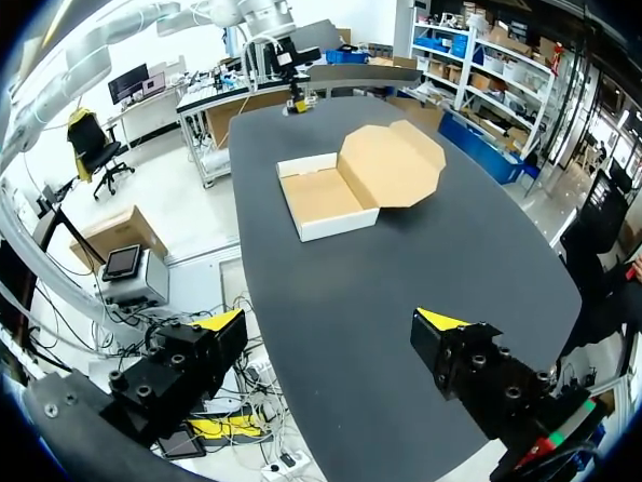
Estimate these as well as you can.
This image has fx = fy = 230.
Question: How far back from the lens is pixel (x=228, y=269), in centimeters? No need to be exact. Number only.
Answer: 122

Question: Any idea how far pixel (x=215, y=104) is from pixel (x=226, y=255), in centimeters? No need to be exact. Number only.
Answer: 100

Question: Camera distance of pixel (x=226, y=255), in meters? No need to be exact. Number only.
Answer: 1.25

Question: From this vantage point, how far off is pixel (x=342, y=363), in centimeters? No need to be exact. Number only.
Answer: 27

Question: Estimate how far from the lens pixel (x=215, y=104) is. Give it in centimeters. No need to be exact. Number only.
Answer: 120

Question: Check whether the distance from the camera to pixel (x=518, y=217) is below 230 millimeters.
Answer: No.

